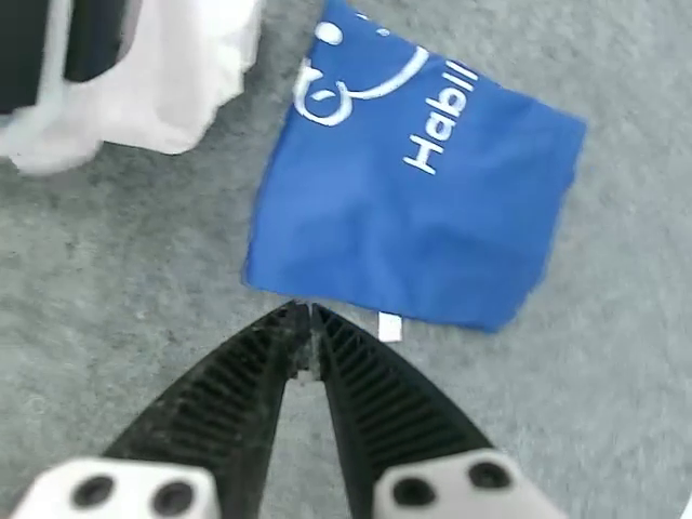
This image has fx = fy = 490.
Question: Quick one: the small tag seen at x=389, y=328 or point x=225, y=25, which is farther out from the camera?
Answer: The small tag seen at x=389, y=328.

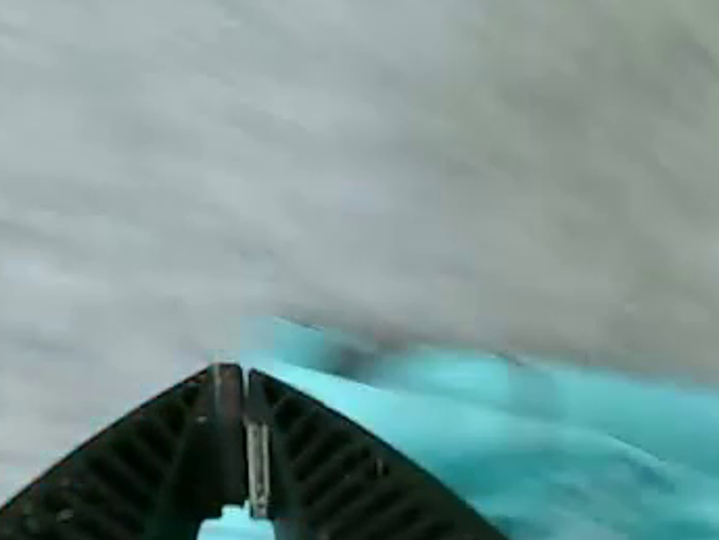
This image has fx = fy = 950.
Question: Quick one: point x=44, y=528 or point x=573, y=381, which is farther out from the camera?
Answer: Point x=573, y=381.

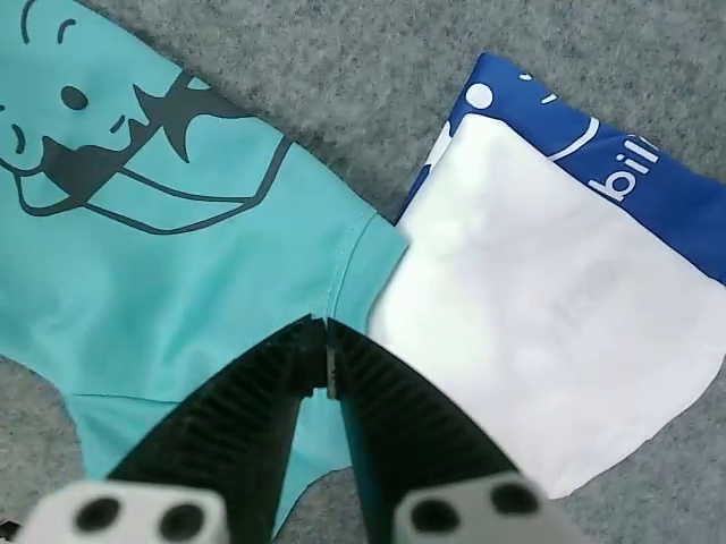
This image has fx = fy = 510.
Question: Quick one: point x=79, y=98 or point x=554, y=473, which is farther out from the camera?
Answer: Point x=554, y=473.

